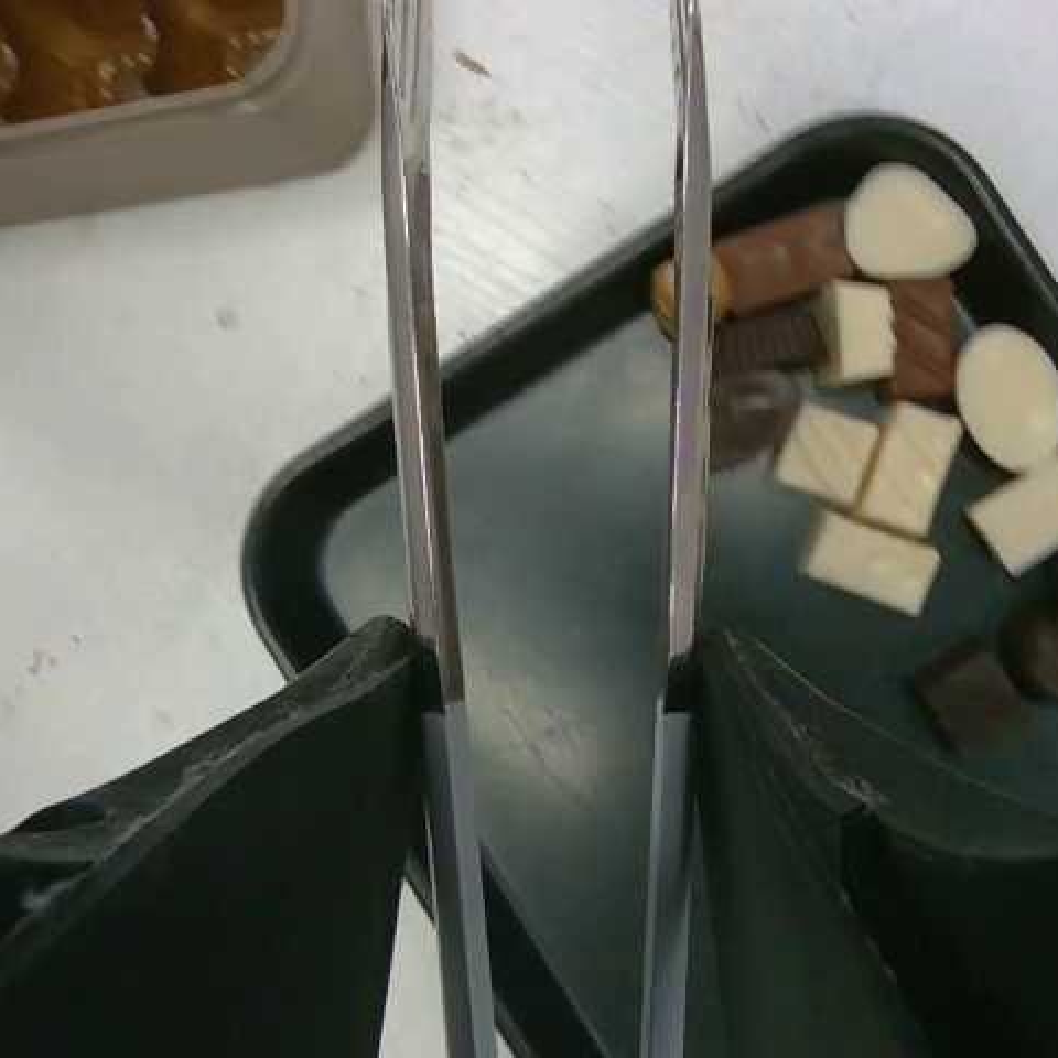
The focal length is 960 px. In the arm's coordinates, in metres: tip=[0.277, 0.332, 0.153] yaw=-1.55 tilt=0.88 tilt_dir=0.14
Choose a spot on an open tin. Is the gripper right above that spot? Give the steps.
Open tin: pixel (45, 166)
Where the gripper would land: (622, 586)
Offset right in the image ≈ -0.162 m
Offset up in the image ≈ 0.119 m
Image right, in the arm's axes = (cos(yaw), sin(yaw)) = (cos(-1.55), sin(-1.55)) = (0.021, -1.000)
Image up, in the arm's axes = (-sin(yaw), cos(yaw)) = (1.000, 0.021)
Move = offset right × image right + offset up × image up = -0.162 × (0.021, -1.000) + 0.119 × (1.000, 0.021) = (0.116, 0.164) m
Target = tip + move = (0.277, 0.332) + (0.116, 0.164) = (0.393, 0.496) m
Distance to move = √(0.116² + 0.164²) = 0.201 m
Lined up (within 0.02 m)? 0.201 ≥ 0.02, so no
